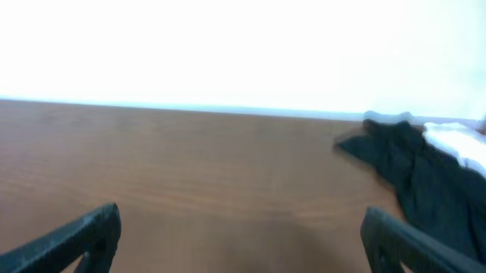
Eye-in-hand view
> Fingertips to the cloth at <441, 189>: how far? Tell me briefly.
The cloth at <441, 189> sits 43.0 centimetres from the gripper's fingertips.
